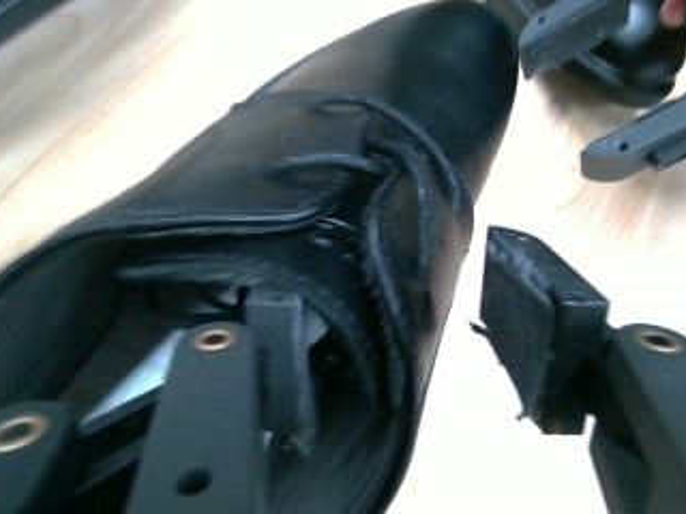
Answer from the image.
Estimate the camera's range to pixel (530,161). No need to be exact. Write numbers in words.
Two hundred thirty-five millimetres
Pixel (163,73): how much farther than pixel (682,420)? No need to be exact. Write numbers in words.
One hundred forty-five millimetres
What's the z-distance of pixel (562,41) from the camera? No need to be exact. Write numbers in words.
One hundred sixty-eight millimetres
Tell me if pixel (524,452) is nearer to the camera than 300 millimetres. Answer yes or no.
Yes
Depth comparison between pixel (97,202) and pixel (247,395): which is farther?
Pixel (97,202)
